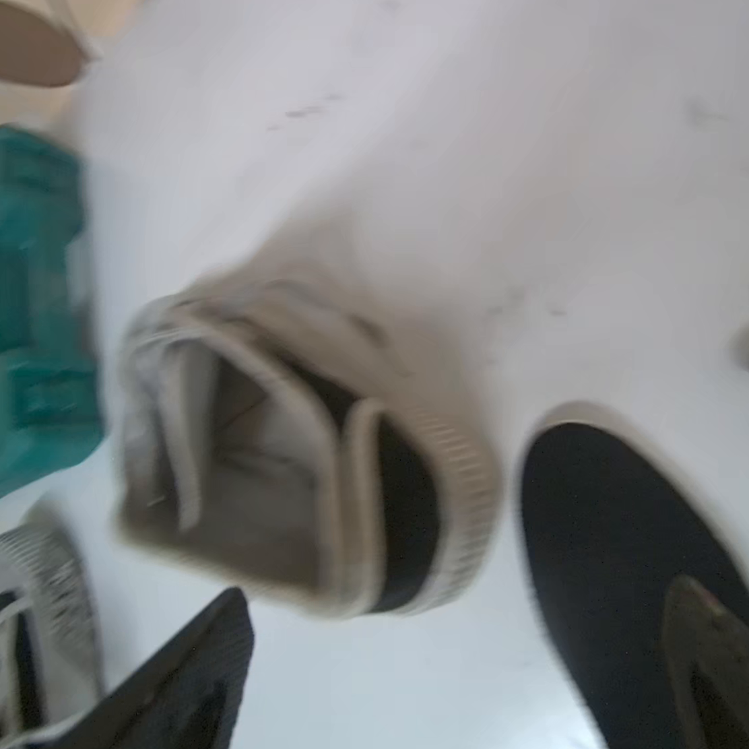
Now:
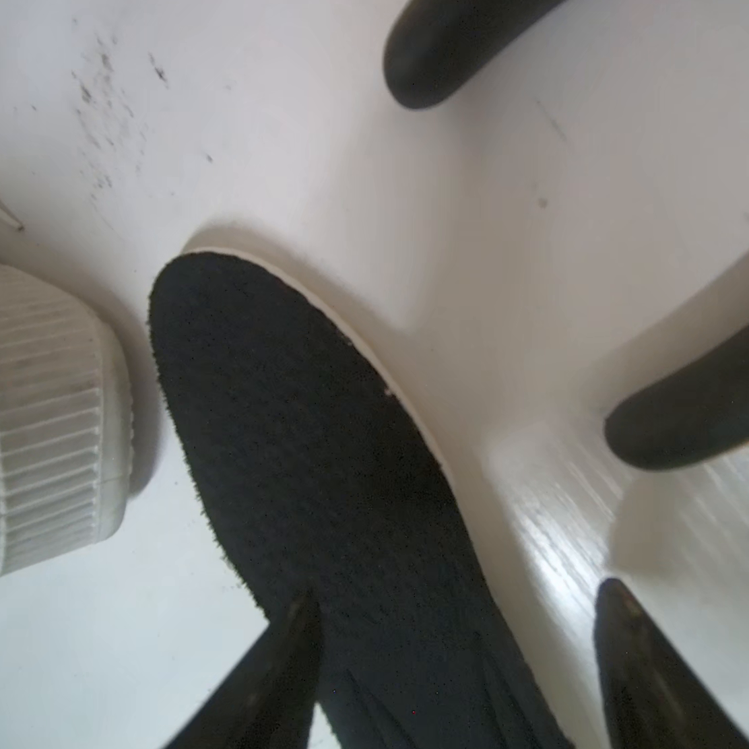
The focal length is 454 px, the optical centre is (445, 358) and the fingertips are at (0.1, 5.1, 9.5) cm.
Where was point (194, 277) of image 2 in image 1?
[575, 438]
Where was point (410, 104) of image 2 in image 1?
out of view
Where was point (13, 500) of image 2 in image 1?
[459, 562]
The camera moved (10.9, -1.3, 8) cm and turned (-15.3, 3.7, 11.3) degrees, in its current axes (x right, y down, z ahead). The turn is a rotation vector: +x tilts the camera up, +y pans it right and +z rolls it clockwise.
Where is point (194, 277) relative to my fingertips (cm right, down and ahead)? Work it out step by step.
Same point in image 1: (575, 438)
Lens distortion: small
Corrected for the turn = (575, 438) rotated by (15.3, -3.7, -11.3) degrees = (544, 293)
Parallax in x = 544 − 194 = 350 px
Pixels from centre = 544 − 445 = 99 px
Depth = (focal length × move right − pixels from centre × move ahead) / parallax = (454 × 10.9 − 99 × 8) / 350 = (4948.6 − 792) / 350 = 4156.6 / 350 = 11.9 cm
Right of the camera = (x − centre x) × depth / focal length = (194 − 445) × 11.9 / 454 = -6.6 cm
Down from the camera = (y − centre y) × depth / focal length = (277 − 358) × 11.9 / 454 = -2.1 cm
Offset = (right, down, depth) − fingertips = (-6.6, -2.1, 11.9) − (0.1, 5.1, 9.5) = (-6.7, -7.2, 2.4) cm
Between the fingers? no
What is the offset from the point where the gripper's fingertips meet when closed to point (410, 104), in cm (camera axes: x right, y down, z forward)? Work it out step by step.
Same point in image 1: out of view, so can't triangulate
Estimated depth ≈ 8.6 cm
Right of the camera ≈ -0.7 cm
Down from the camera ≈ -4.5 cm
Offset = (right, down, depth) − fingertips = (-0.7, -4.5, 8.6) − (0.1, 5.1, 9.5) = (-0.8, -9.6, -0.9) cm
Between the fingers? no
